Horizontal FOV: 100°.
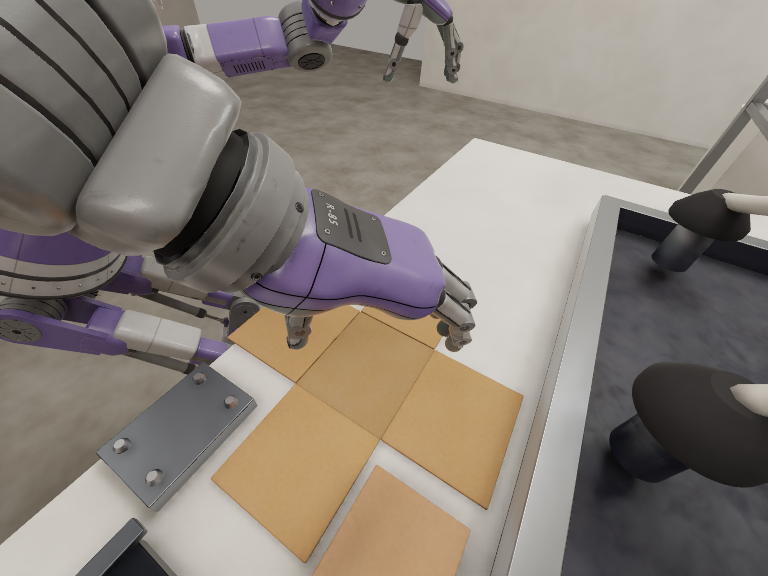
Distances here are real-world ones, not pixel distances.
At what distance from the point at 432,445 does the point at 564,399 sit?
0.166 meters

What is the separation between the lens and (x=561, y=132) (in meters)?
3.513

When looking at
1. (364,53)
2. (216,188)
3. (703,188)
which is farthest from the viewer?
(364,53)

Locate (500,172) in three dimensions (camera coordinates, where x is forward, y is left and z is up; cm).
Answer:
(96.4, -34.9, 34.6)

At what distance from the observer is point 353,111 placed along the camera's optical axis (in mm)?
3635

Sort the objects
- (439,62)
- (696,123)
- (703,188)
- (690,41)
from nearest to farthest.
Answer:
1. (703,188)
2. (690,41)
3. (696,123)
4. (439,62)

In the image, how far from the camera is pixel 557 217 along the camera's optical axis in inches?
31.57

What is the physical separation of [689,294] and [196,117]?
79.4 centimetres

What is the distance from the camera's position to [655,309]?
0.560 metres

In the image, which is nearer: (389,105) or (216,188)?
(216,188)

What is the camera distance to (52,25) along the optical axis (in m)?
0.068

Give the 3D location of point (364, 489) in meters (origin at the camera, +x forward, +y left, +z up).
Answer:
(0.334, 0.020, -0.209)

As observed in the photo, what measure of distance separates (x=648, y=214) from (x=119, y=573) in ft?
3.239

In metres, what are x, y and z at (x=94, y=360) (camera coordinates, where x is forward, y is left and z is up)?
(1.314, 1.181, -0.296)

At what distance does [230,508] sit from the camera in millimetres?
349

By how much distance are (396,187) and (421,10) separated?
2.007 metres

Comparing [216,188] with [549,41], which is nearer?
[216,188]

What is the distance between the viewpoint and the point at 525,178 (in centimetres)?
94.4

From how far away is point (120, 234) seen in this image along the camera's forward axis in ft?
0.285

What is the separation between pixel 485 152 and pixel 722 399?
96.8 centimetres

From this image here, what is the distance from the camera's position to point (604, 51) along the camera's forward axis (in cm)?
337.3

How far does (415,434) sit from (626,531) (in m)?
0.233

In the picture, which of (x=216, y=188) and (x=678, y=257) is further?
(x=678, y=257)
